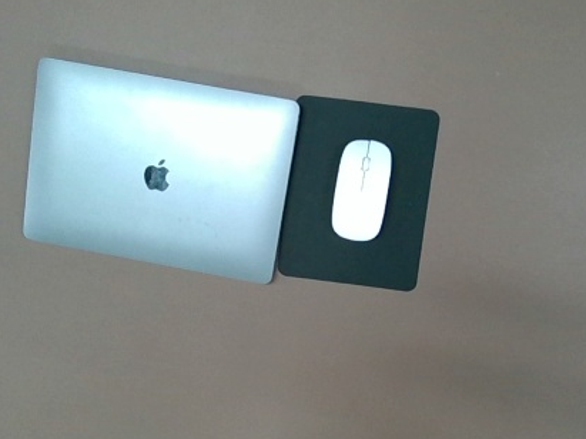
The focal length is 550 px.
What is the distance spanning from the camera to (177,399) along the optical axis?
0.681 m

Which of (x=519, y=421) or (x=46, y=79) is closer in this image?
(x=519, y=421)

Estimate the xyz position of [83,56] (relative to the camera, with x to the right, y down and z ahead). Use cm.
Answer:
(-23.7, -18.5, 67.0)

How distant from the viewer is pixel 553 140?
23.86 inches

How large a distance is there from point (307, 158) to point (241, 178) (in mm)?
78

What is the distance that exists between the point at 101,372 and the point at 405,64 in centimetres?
51.6

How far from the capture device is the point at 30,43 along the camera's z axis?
677mm

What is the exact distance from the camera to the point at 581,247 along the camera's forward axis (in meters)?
0.608

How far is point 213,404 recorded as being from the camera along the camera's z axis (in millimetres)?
675

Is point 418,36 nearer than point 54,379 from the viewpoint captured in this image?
Yes

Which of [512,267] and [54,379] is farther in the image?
[54,379]

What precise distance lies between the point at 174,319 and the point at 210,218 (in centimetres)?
13.3

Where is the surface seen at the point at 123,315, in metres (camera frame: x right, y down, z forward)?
(-0.205, 0.118, 0.683)

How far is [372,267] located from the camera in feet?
2.099

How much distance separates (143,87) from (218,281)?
236 mm

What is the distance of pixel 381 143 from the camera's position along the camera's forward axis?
2.062ft

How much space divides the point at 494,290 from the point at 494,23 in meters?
0.298

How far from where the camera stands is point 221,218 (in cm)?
65.1

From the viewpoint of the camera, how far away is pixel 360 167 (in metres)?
0.628

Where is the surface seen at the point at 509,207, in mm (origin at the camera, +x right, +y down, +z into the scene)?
(248, -14, 616)

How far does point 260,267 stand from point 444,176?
0.776 ft
